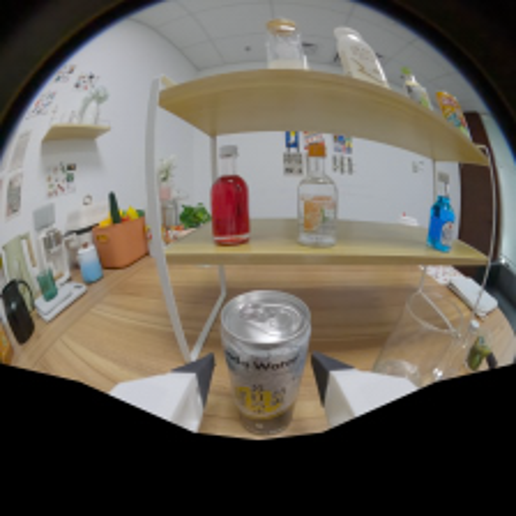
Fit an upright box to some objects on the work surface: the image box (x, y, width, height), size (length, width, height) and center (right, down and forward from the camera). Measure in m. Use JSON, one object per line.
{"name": "silver soda water can", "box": [221, 290, 90, 145], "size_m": [0.048, 0.043, 0.148], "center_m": [0.006, 0.101, 0.131]}

